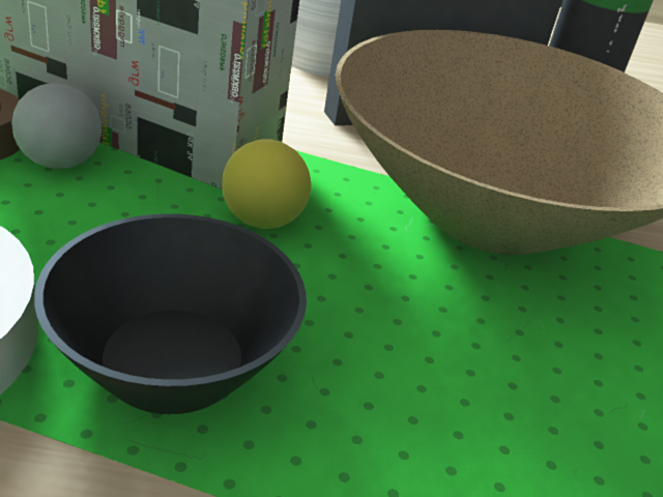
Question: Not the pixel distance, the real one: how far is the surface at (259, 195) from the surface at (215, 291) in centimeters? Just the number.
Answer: 5.6

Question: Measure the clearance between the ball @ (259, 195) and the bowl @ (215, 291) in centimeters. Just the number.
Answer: 3.9

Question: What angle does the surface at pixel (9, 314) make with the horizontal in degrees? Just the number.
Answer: 0

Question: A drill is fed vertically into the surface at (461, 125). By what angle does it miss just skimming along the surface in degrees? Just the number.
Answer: 45

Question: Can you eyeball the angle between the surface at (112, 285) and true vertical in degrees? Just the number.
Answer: 30

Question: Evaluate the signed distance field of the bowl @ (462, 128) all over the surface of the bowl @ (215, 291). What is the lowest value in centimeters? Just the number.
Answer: 6.6

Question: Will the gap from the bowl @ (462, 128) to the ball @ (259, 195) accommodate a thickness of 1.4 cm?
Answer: Yes.

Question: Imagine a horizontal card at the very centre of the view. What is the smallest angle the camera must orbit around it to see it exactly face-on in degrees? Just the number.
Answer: 54

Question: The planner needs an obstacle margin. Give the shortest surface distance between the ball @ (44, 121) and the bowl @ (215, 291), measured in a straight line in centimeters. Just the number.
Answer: 8.8

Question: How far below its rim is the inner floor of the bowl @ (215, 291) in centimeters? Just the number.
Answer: 3.3

